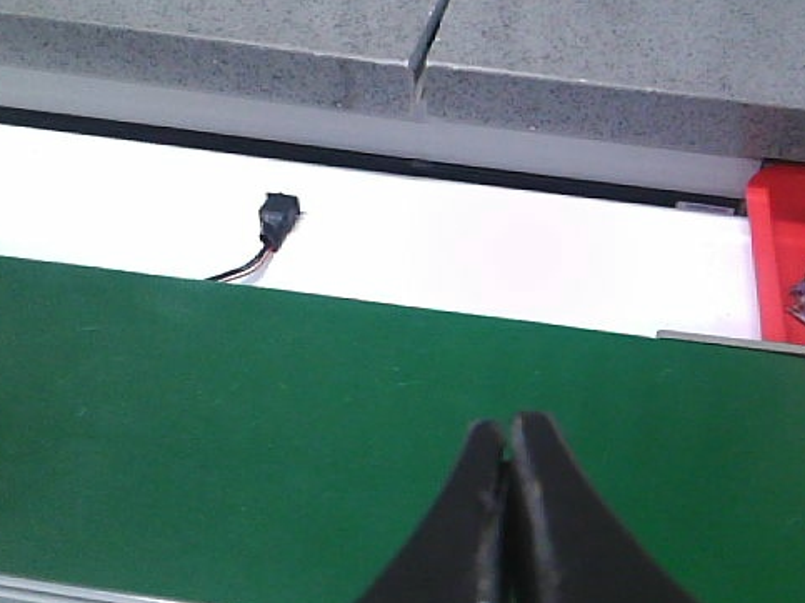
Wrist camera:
(1) How far to the left or right of where the gripper is pointing is the green conveyor belt @ column 192, row 440?
Solution: Best guess: 131 mm to the left.
